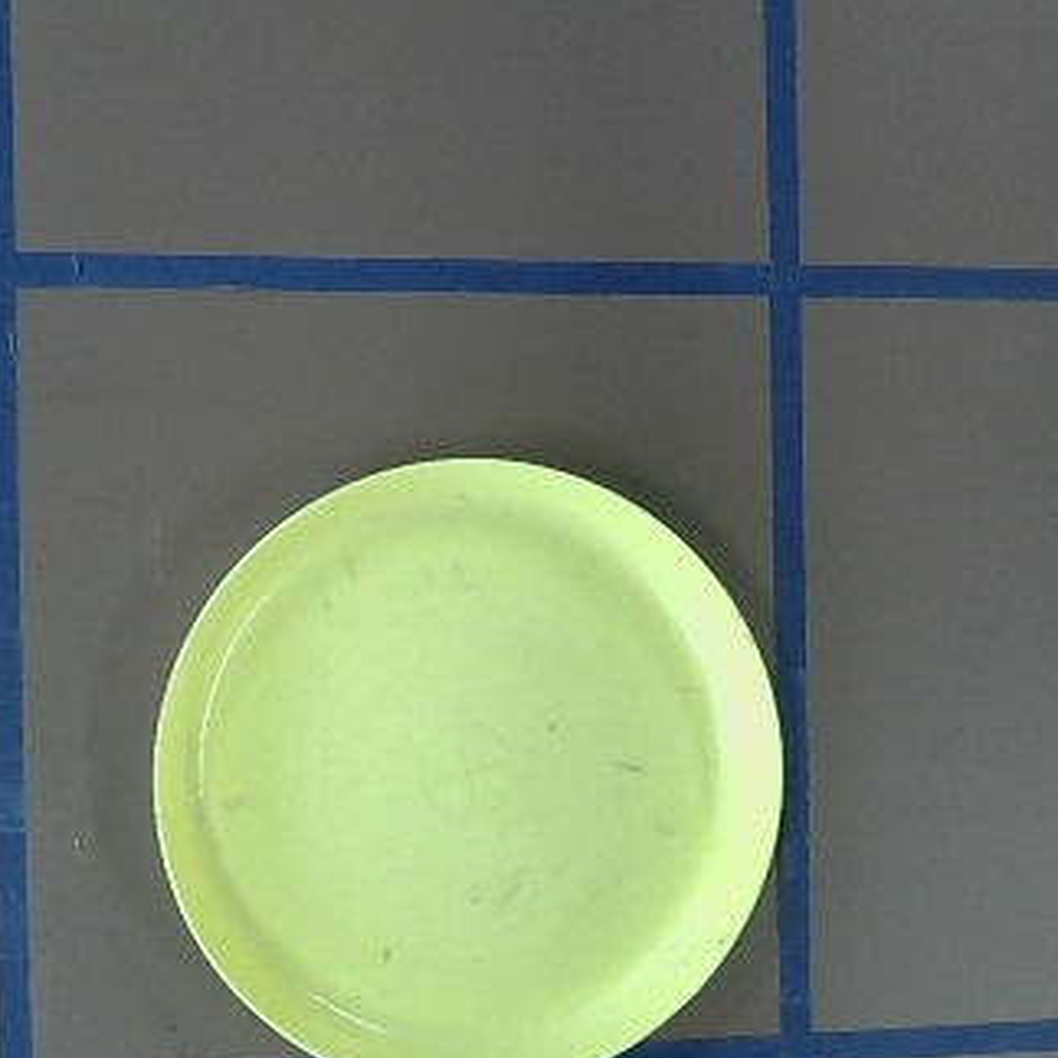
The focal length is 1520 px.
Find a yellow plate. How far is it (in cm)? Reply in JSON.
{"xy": [473, 755], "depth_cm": 45.5}
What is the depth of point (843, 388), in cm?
46.9
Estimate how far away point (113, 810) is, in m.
0.444
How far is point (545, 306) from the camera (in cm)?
45.6
